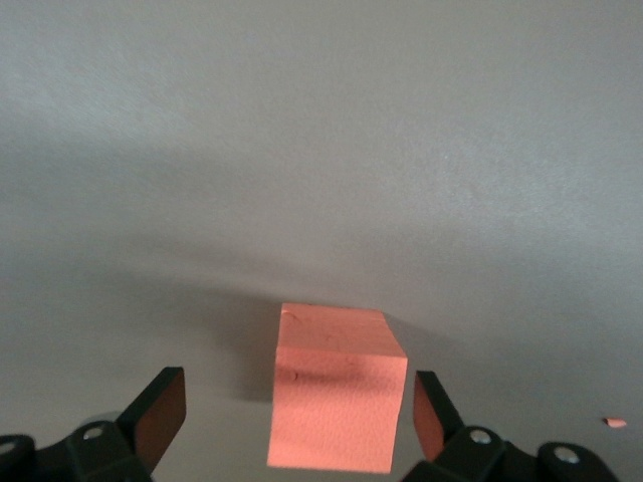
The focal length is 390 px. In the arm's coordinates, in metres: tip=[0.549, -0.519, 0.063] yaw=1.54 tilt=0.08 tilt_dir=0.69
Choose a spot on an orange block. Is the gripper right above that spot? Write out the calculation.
Orange block: pixel (337, 403)
Where the gripper would land: (300, 387)
Error right in the image ≈ 0.016 m
Error up in the image ≈ -0.008 m
Image right, in the arm's axes = (cos(yaw), sin(yaw)) = (cos(1.54), sin(1.54)) = (0.031, 1.000)
Image up, in the arm's axes = (-sin(yaw), cos(yaw)) = (-1.000, 0.031)
Move = error right * image right + error up * image up = 0.016 * (0.031, 1.000) + (-0.008) * (-1.000, 0.031) = (0.008, 0.016) m
Goal = tip + move = (0.549, -0.519) + (0.008, 0.016) = (0.557, -0.503) m
Length of the move = sqrt(0.008^2 + 0.016^2) = 0.018 m
Lined up (within 0.02 m)? 0.018 < 0.02, so yes
